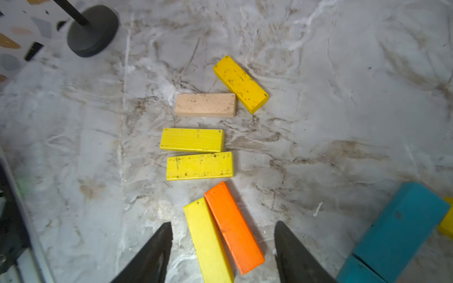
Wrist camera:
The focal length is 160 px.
Along the camera's viewing axis, the beige block at (199, 104) is 0.230 m out.
Relative to the jaws, the side-to-side position of the orange mid bar at (239, 238) is 0.018 m right.
The fingertips would draw level with the orange mid bar at (239, 238) after a forward move of 0.051 m.
The gripper, to aim squarely at the beige block at (199, 104), must move in the image up.
